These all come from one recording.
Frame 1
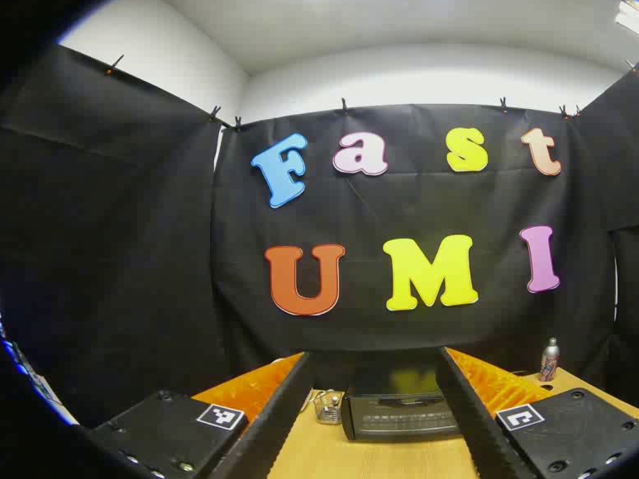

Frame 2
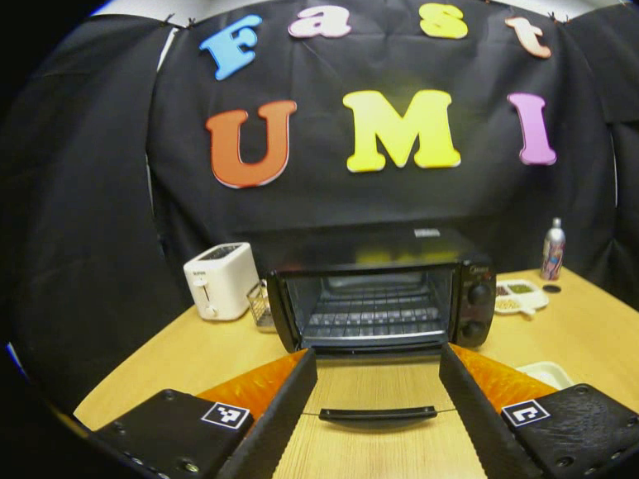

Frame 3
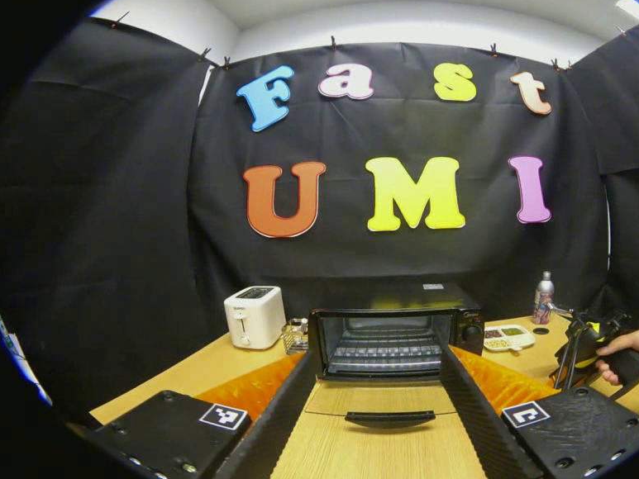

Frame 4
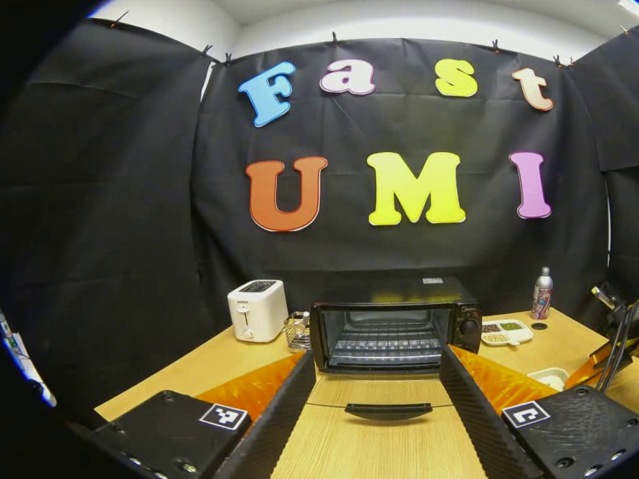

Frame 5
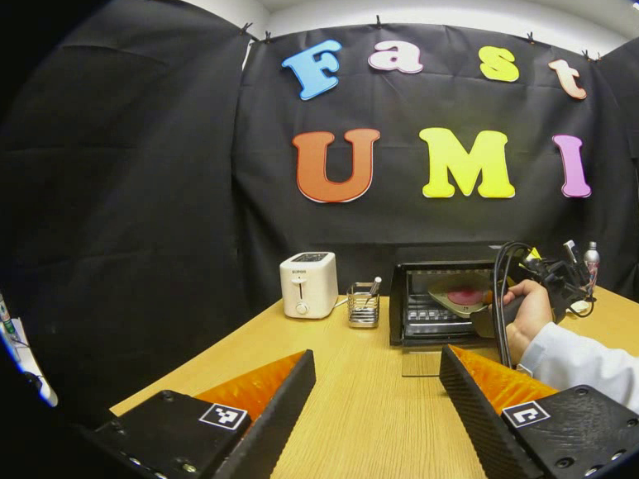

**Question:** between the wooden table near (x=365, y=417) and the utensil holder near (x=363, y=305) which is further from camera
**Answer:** The utensil holder

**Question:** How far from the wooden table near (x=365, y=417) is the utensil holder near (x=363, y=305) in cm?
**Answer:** About 32.9cm

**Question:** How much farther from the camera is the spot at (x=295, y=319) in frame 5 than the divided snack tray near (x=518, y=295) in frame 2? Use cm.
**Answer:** 18.7cm

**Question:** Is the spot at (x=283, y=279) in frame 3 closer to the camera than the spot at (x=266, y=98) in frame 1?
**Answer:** Yes

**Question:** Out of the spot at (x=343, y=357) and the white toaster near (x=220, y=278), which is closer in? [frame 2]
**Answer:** The spot at (x=343, y=357)

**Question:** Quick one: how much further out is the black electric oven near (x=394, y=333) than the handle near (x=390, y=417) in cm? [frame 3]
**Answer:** About 32.4cm

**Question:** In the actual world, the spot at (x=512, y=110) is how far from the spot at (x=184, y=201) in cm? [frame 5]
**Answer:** About 117.5cm

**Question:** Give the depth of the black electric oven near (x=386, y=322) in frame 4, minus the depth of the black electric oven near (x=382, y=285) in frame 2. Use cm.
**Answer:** 9.1cm

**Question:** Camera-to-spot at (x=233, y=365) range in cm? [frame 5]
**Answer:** About 40.5cm

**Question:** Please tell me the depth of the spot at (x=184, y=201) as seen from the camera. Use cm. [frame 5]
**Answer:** About 73.0cm

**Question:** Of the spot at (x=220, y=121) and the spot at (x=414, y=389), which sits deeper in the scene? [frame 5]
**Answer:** The spot at (x=220, y=121)

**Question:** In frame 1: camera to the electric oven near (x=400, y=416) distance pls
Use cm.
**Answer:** About 40.7cm

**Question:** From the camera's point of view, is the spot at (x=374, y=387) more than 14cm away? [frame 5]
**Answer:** Yes

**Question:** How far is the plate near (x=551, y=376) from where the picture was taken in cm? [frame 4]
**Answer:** About 27.9cm

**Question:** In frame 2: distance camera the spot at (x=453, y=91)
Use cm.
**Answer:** About 60.4cm

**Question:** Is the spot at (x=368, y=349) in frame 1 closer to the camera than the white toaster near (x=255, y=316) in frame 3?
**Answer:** No

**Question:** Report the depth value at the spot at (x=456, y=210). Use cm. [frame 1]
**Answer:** About 85.1cm

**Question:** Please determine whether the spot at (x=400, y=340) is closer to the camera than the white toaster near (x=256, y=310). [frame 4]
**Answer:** Yes

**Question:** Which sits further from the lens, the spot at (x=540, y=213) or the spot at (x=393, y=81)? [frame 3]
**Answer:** The spot at (x=393, y=81)

